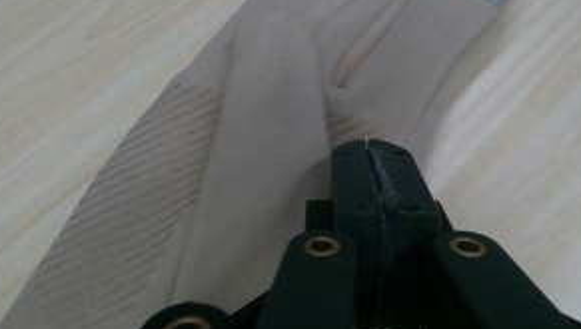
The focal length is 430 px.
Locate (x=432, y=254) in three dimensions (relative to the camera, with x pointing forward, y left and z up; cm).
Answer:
(6.9, -2.3, -1.5)

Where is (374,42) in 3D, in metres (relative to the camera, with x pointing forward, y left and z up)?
(0.144, -0.029, 0.041)

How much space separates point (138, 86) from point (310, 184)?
82mm

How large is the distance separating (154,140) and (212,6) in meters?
0.07

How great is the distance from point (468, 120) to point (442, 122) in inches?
0.45

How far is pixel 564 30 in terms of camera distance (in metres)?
0.14

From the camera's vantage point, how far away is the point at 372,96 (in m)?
0.13

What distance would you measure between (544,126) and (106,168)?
0.13m

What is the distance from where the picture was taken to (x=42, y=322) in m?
0.11

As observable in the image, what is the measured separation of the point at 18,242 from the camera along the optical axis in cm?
14.0

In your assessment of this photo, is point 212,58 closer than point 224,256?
No

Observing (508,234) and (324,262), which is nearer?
(324,262)

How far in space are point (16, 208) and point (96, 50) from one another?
6.2 centimetres

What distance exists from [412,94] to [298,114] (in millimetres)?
34

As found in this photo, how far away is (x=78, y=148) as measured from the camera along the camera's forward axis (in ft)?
0.49

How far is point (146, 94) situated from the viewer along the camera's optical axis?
0.15 metres

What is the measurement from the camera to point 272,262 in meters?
0.10

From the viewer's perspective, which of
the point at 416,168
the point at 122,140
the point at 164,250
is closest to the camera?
the point at 416,168

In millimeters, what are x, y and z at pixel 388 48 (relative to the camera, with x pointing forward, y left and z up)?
(137, -32, 38)

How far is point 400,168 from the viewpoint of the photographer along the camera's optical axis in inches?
3.50

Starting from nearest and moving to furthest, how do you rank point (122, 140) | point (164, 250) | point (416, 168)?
point (416, 168), point (164, 250), point (122, 140)

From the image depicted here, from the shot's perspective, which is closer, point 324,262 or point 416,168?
point 324,262

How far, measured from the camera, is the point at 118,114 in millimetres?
153
